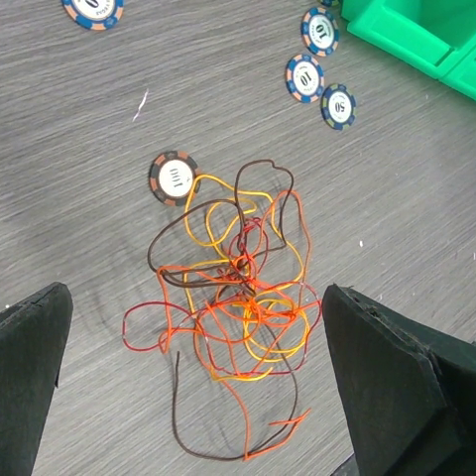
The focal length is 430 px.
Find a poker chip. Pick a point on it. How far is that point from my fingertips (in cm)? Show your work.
Where the fingertips would meet: at (201, 292), depth ≈ 14.9 cm
Poker chip: at (305, 76), depth ≈ 36.3 cm
Ahead = object depth - fingertip depth = 36.3 - 14.9 = 21.4 cm
Right of the fingertips ≈ 8.4 cm
Down from the fingertips ≈ -15.6 cm
Total distance = sqrt(ahead^2 + right^2 + down^2) = sqrt(21.4^2 + 8.4^2 + (-15.6)^2) = 27.8 cm
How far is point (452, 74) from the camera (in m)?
0.400
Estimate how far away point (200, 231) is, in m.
0.328
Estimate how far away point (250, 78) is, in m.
0.339
